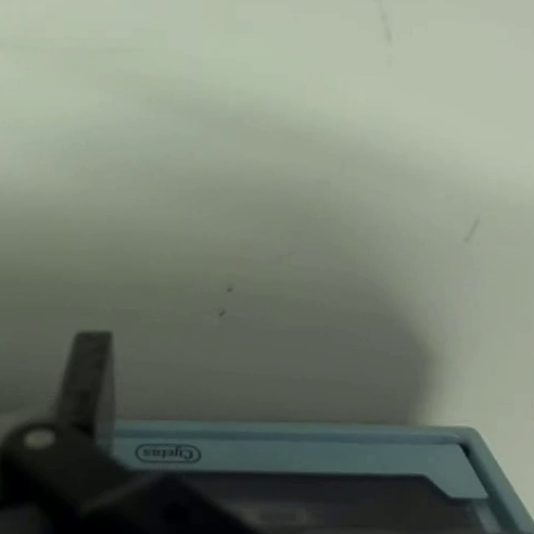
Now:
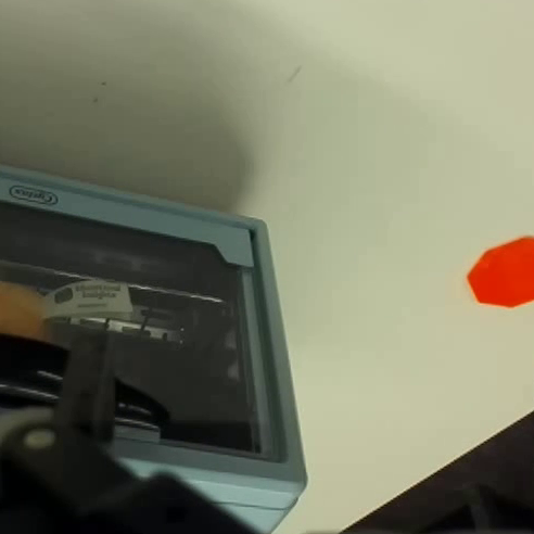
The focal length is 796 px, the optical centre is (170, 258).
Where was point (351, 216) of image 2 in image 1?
out of view
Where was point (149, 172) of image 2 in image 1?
[301, 390]
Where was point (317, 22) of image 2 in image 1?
[492, 157]
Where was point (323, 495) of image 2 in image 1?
out of view
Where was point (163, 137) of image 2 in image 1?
[313, 342]
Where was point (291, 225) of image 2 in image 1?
[496, 424]
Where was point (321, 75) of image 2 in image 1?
[507, 223]
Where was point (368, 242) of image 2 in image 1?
out of view
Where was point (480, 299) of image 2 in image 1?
out of view
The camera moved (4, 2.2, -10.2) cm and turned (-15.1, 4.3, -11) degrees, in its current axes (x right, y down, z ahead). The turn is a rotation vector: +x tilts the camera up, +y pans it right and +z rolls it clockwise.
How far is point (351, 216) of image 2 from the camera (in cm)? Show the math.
Match in image 1: out of view, so can't triangulate
Depth by eye ≈ 49.0 cm
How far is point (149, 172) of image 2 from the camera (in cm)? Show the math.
Match in image 1: (301, 390)
Lens distortion: small
Without the rotation = (301, 390) rotated by (15.1, -4.3, 11) degrees = (232, 196)
Parallax in x = 232 − 149 = 83 px
Pixels from centre = 232 − 170 = 62 px
Depth = (focal length × move right − pixels from centre × move ahead) ÷ parallax = (796 × 4 − 62 × (-10.2)) ÷ 83 = (3184 − (-632.4)) ÷ 83 = 3816.4 ÷ 83 = 46.0 cm
